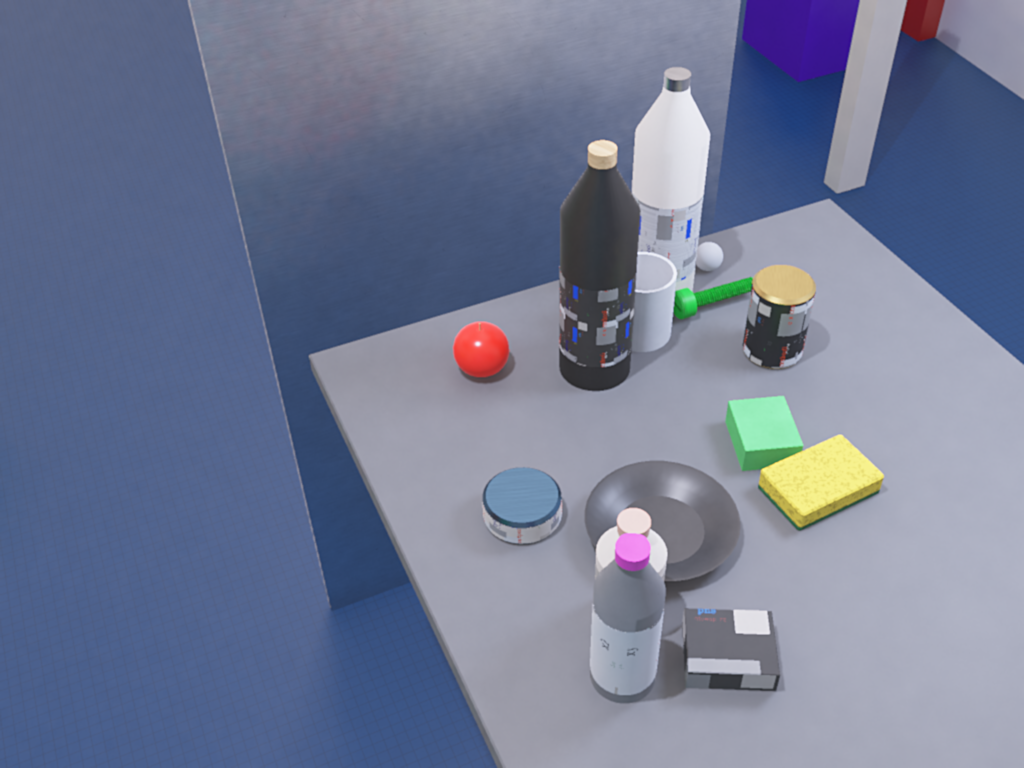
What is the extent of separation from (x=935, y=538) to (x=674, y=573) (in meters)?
0.286

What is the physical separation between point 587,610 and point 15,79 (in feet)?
11.655

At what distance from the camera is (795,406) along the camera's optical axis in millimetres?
1323

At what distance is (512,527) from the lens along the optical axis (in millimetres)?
1161

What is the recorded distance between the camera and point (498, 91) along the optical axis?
1632 mm

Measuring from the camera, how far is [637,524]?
3.311ft

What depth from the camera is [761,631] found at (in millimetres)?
1064

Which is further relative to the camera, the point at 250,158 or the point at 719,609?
the point at 250,158

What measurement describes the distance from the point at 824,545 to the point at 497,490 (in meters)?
0.349

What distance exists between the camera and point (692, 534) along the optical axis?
1182 mm

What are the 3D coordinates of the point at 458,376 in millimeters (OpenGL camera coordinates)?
(-66, 9, -1374)

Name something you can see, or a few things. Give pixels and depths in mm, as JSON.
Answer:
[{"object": "sponge", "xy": [820, 482], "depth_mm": 1198}, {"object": "bottle", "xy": [626, 622], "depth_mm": 954}]

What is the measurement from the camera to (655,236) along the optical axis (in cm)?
138.6

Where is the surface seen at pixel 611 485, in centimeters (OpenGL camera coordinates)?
(10.8, -11.1, -121.7)

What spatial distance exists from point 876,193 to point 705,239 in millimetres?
1909

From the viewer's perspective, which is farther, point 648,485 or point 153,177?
point 153,177

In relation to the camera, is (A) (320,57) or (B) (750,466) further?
(A) (320,57)

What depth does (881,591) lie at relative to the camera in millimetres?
1129
